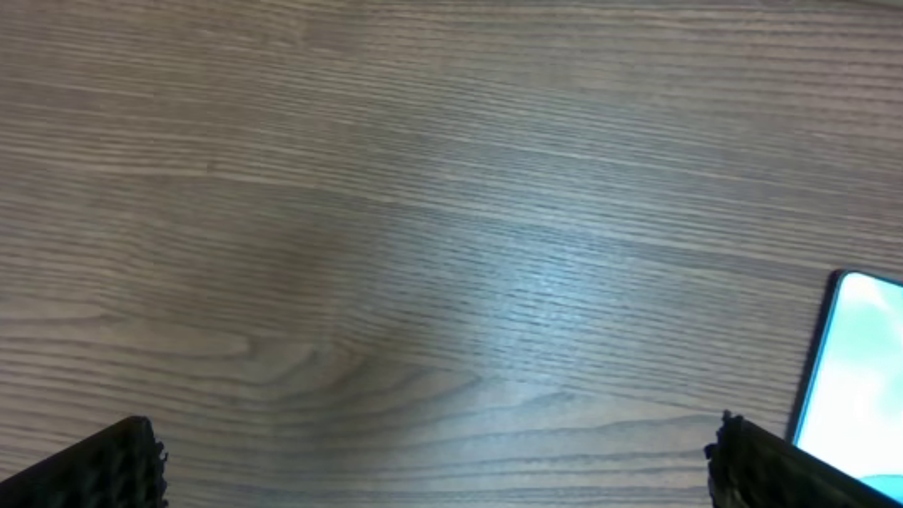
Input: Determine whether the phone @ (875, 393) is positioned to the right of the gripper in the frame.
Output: Yes.
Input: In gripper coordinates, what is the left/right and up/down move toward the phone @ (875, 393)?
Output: Right: 0.255 meters, then down: 0.128 meters.
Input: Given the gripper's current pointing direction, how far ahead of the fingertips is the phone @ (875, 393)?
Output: About 0.167 meters.
